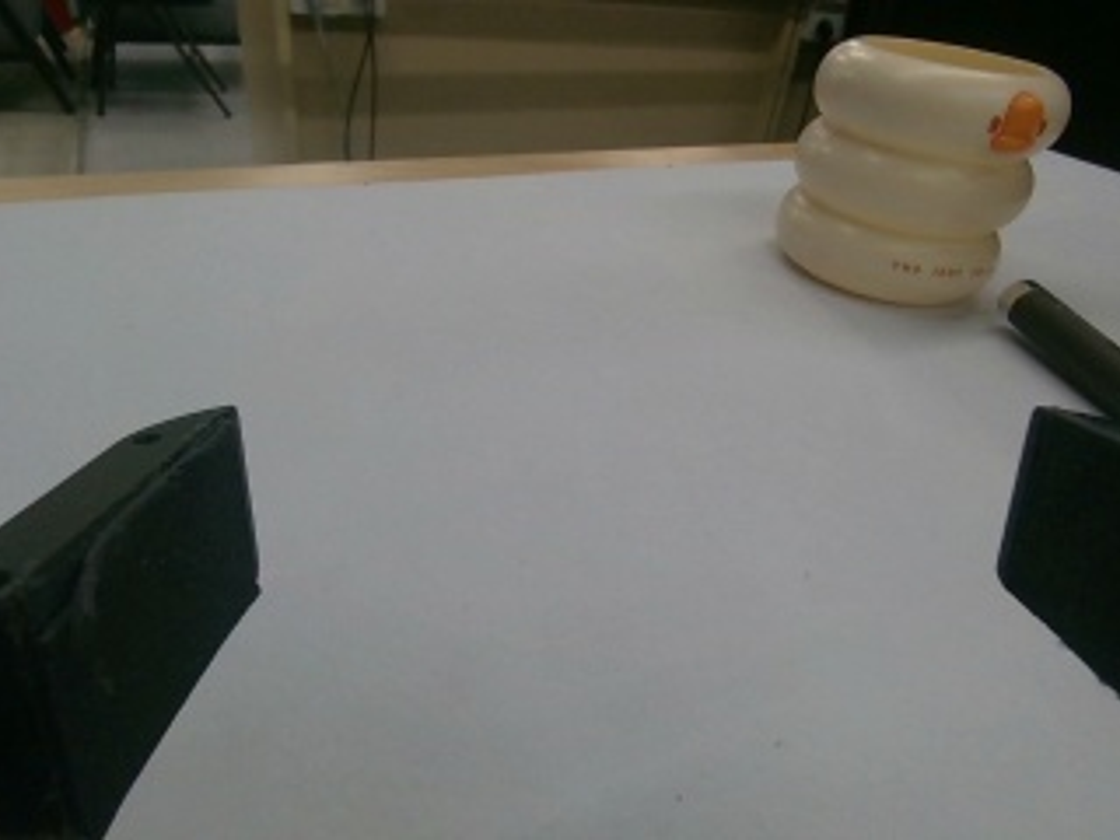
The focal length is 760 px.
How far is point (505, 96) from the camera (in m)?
1.595
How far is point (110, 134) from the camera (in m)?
2.588
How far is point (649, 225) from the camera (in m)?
0.402
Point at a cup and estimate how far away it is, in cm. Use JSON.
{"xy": [939, 113], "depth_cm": 29.5}
